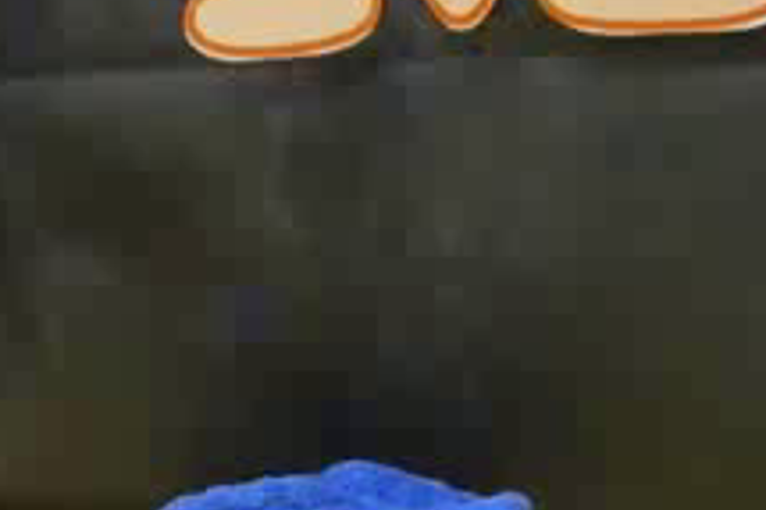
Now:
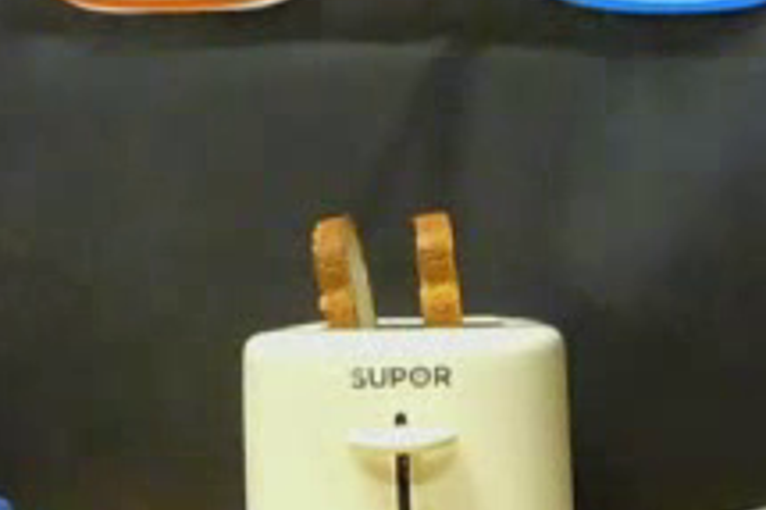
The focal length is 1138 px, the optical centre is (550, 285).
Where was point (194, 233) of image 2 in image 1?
[693, 243]
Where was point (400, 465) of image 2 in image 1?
out of view
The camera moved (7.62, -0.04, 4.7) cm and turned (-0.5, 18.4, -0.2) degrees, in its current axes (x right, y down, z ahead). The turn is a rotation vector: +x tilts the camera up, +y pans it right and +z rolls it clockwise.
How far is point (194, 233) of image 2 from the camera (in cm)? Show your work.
Match in image 1: (693, 243)
Lens distortion: too large to triangulate
Depth ≈ 64.8 cm
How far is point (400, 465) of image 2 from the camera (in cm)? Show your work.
Match in image 1: out of view, so can't triangulate
Depth ≈ 43.5 cm
